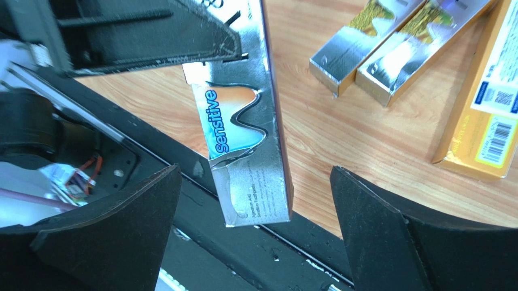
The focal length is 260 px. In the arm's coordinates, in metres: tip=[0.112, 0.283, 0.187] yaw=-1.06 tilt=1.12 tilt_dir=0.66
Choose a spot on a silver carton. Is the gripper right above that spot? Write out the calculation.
Silver carton: at (234, 87)
Going straight down, the gripper lands at: (260, 176)
Error right in the image: about -0.005 m
Error up in the image: about 0.045 m
Image right, in the arm's axes = (cos(yaw), sin(yaw)) = (cos(-1.06), sin(-1.06)) = (0.489, -0.872)
Image up, in the arm's axes = (-sin(yaw), cos(yaw)) = (0.872, 0.489)
Move = error right * image right + error up * image up = -0.005 * (0.489, -0.872) + 0.045 * (0.872, 0.489) = (0.037, 0.026) m
Goal = tip + move = (0.112, 0.283) + (0.037, 0.026) = (0.149, 0.309) m
Length of the move = sqrt(0.037^2 + 0.026^2) = 0.045 m
Lined up (within 0.02 m)? 0.045 >= 0.02, so no
